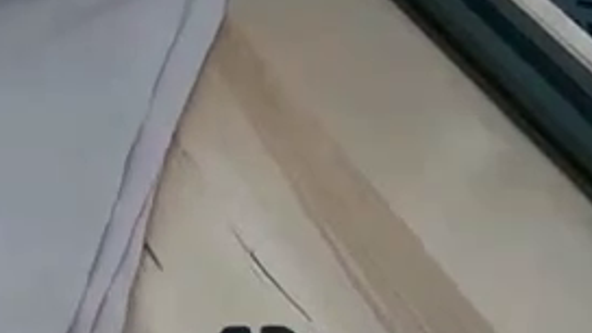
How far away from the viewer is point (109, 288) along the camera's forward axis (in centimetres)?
23.2

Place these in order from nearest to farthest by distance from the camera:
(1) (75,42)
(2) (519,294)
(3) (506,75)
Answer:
(2) (519,294)
(3) (506,75)
(1) (75,42)

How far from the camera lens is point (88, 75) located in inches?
10.64

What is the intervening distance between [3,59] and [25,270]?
9.2 centimetres

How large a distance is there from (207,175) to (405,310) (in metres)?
0.081

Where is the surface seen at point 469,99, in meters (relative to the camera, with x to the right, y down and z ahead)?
(0.058, -0.023, 0.260)

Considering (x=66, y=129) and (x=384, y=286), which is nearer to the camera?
(x=384, y=286)

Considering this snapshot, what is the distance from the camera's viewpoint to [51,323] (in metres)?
0.227

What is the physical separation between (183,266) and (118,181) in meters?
0.041

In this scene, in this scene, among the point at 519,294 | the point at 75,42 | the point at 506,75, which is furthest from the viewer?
the point at 75,42

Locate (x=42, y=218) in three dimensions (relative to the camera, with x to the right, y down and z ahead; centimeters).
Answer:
(-9.2, 1.9, 24.3)

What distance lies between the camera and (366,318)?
226 millimetres

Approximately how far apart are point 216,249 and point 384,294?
5.7cm

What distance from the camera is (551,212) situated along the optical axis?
0.240 m

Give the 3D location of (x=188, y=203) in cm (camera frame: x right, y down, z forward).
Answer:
(-3.8, 1.3, 24.5)

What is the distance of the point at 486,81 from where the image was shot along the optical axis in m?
0.260

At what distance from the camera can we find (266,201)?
245 mm

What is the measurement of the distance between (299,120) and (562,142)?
85 millimetres

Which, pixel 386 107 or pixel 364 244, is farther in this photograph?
pixel 386 107

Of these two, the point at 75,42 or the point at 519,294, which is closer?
the point at 519,294

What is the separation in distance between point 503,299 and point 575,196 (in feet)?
0.139

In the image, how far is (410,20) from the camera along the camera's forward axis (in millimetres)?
275

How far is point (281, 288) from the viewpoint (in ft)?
0.758
